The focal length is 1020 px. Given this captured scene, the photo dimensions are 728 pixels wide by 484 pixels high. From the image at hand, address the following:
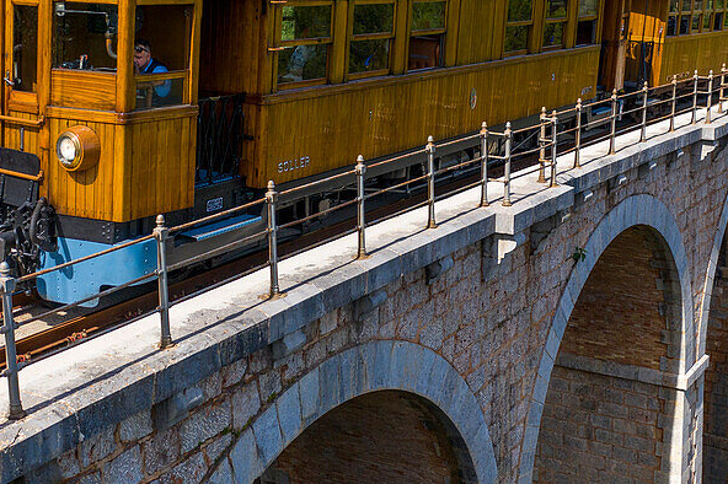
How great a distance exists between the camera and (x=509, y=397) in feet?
35.5

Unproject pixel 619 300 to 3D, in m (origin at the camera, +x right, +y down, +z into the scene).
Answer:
(4.00, 0.91, 15.85)

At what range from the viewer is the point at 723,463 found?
73.1 ft

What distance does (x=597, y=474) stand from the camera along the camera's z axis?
16.7 meters

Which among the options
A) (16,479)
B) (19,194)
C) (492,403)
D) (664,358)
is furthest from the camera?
(664,358)

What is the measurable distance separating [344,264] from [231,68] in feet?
6.94

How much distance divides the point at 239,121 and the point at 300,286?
2140mm

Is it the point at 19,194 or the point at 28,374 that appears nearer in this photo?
the point at 28,374

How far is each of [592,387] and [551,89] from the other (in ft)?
16.9

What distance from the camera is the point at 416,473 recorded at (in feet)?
34.4

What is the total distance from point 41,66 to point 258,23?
6.12 feet

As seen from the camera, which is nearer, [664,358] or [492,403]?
[492,403]

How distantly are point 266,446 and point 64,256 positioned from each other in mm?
2200

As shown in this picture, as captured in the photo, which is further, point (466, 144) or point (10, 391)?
point (466, 144)

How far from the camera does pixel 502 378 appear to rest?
10.6 metres

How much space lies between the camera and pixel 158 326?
6827mm

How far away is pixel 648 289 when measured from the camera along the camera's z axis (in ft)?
50.8

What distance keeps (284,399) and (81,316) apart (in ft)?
5.68

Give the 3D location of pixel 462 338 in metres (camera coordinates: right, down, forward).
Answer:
(0.95, 0.92, 9.72)

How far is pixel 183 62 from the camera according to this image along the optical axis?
7925 mm

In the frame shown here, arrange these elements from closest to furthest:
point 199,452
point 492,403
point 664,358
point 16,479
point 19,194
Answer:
point 16,479 → point 199,452 → point 19,194 → point 492,403 → point 664,358

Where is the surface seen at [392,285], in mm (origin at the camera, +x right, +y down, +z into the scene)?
(242, 361, 8479)

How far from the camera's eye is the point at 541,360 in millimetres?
11387
